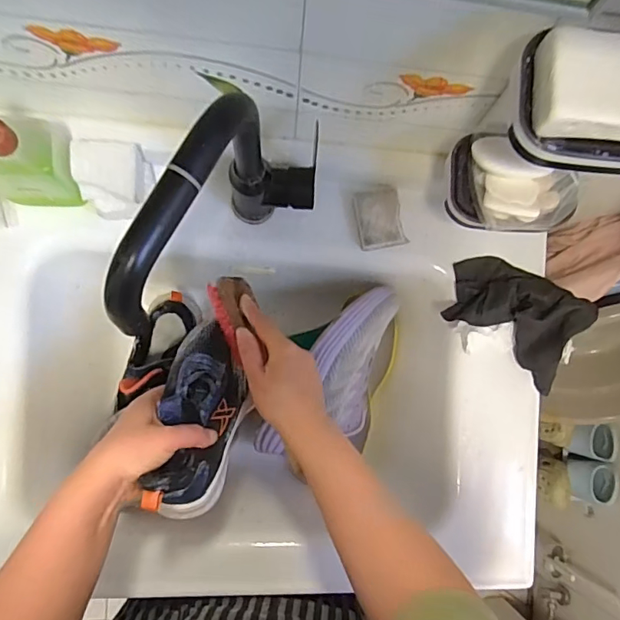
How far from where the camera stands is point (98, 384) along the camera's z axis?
2.032 feet

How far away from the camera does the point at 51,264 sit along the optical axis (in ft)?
1.863

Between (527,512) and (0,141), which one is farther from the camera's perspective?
(527,512)

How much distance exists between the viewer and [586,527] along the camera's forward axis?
3.594 feet

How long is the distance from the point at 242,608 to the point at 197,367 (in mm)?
255

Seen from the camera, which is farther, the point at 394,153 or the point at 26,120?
the point at 394,153

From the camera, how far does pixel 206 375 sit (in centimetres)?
49.5

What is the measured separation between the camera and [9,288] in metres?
0.557

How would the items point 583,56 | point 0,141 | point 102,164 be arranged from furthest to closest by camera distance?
1. point 102,164
2. point 0,141
3. point 583,56

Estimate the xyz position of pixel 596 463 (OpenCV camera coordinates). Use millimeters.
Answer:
(691, 370, 1055)

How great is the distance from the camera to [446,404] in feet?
1.905

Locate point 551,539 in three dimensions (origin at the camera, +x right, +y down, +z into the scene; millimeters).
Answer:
(684, 649, 1216)

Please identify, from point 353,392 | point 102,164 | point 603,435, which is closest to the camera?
point 102,164

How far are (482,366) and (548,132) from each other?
301 millimetres

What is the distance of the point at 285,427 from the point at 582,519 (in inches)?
42.70

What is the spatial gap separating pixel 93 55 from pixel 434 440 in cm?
52.6

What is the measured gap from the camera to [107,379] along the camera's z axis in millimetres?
628

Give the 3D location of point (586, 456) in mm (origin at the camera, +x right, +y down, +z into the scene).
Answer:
(680, 361, 1080)

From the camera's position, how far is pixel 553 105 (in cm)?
33.0

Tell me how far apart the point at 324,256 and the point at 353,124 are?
0.149 metres

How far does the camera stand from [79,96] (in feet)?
1.723

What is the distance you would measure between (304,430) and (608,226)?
1.870 feet

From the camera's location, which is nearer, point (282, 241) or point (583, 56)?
point (583, 56)
